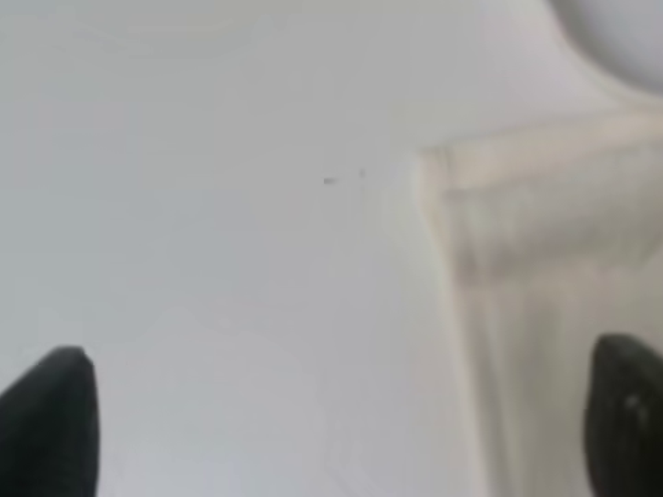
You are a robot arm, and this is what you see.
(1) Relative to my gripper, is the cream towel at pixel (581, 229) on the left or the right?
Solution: right
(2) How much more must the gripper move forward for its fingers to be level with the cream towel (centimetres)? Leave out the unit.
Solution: 7.7
